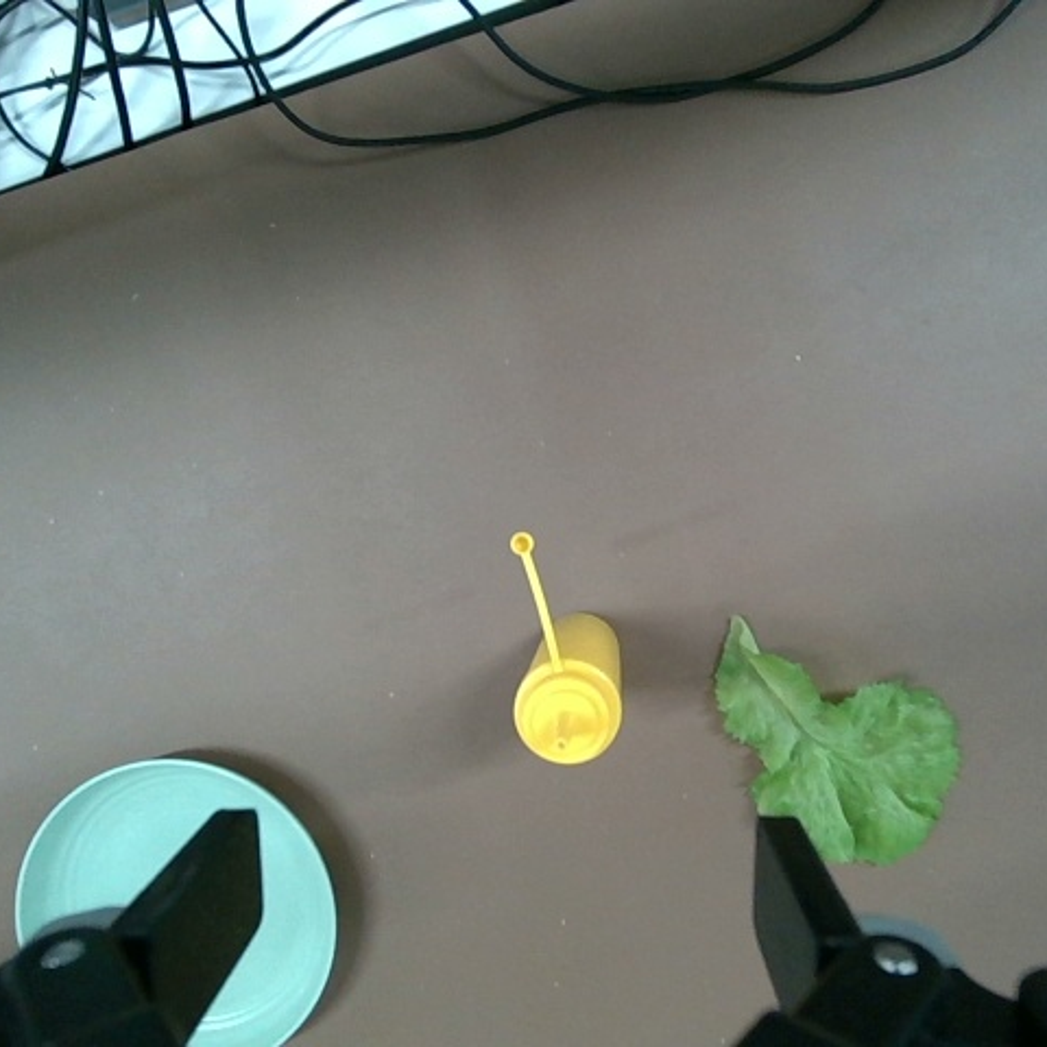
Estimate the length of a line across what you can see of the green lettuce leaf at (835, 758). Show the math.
Physical size ≈ 13.8 cm
Opposite edges: (723, 715), (940, 799)
Size in the image = √((940 - 723)² + (799 - 715)²) = 233 px
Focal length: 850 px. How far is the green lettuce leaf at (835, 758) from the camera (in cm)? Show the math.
Depth = focal length × physical size / size in the image = 850 × 13.8 / 233 = 50.3 cm
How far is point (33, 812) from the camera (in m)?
0.535
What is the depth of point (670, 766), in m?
0.511
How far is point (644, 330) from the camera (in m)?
0.499
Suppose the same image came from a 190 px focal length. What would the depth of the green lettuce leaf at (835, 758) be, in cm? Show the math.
Depth = focal length × physical size / size in the image = 190 × 13.8 / 233 = 11.3 cm
